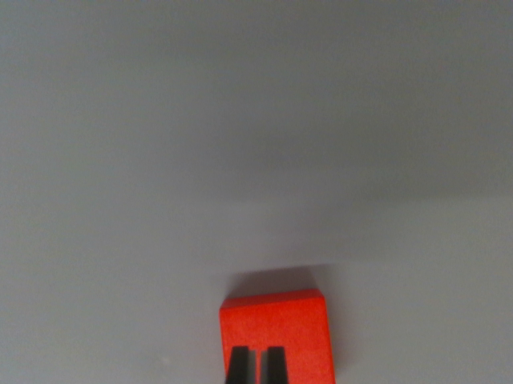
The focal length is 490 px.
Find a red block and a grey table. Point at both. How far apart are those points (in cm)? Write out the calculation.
Red block: at (276, 336), depth ≈ 20.2 cm
Grey table: at (240, 144), depth ≈ 22.2 cm
Gap across the image ≈ 8.3 cm
Depth gap = 22.2 - 20.2 = 2.0 cm
Straight-line distance = √(gap across the image² + depth gap²) = √(8.3² + 2.0²) = 8.5 cm
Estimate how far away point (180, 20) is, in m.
0.22
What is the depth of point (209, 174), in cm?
22.2
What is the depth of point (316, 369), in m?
0.20
